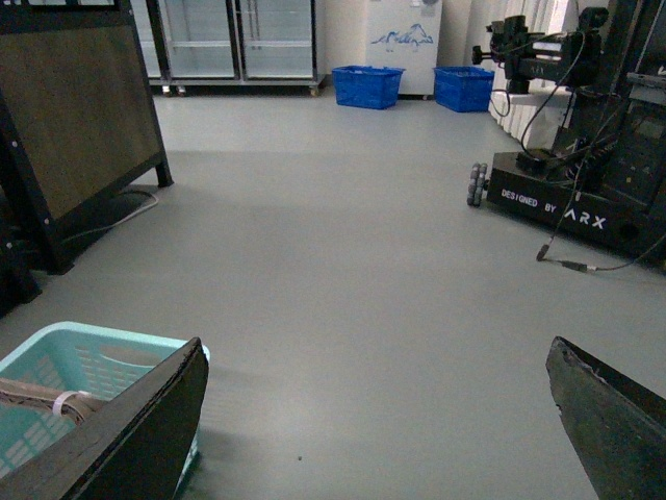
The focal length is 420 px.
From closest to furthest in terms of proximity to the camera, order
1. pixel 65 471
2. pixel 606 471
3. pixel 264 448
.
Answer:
pixel 65 471 → pixel 606 471 → pixel 264 448

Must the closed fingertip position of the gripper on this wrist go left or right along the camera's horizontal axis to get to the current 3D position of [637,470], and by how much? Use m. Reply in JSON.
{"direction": "right", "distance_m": 0.046}

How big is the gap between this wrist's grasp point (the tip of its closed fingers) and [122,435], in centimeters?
5.4

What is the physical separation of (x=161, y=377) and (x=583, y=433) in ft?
0.29

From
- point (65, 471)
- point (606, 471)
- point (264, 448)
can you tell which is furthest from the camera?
point (264, 448)

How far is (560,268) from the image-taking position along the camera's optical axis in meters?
1.09

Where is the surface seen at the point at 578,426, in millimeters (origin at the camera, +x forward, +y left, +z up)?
(87, -52, -37)

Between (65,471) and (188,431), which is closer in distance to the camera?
(65,471)

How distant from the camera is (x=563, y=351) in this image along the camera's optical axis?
0.09 meters

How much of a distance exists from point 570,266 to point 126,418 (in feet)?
4.00

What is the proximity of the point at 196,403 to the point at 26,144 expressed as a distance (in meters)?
1.16

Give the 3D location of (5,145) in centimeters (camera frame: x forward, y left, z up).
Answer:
(91.8, 73.3, 24.5)

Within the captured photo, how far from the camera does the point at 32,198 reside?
0.99m

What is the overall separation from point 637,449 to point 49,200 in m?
1.25

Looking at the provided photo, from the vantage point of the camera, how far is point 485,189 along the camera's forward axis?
139.9 cm

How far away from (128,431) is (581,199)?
1.31 metres

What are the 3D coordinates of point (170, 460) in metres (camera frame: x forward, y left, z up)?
(0.083, 0.033, -0.042)

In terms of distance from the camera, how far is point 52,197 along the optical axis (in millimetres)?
1047

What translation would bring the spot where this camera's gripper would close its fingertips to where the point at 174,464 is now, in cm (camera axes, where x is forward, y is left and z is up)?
(-1.5, 4.1, -2.1)

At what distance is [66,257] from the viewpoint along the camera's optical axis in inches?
43.58

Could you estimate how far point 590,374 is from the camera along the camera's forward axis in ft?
0.27

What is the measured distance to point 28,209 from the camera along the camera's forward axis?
1.00 metres

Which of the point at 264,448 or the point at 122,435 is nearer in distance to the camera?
the point at 122,435

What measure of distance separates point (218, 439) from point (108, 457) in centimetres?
67.9

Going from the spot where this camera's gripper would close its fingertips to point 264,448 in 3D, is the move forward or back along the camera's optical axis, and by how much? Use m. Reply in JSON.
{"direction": "forward", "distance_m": 0.556}

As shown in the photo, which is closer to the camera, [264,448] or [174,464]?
[174,464]

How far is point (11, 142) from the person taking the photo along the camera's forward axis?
3.049ft
